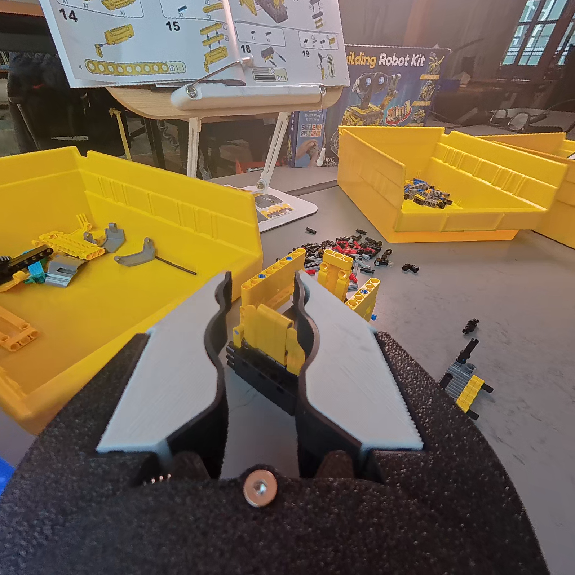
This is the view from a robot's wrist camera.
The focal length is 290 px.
**From this vantage point, how far off is point (533, 330)? (Unit: centimetres) Leave out the unit.**
29

**Distance of the open instruction booklet @ (184, 17) from the lens? (Unit: centimetres) Leave out the unit.**
29

**If I drew a straight line from point (421, 38) to the printed kit box @ (386, 85), how long would it be? (Unit: centimetres) Leave out the unit.**
12

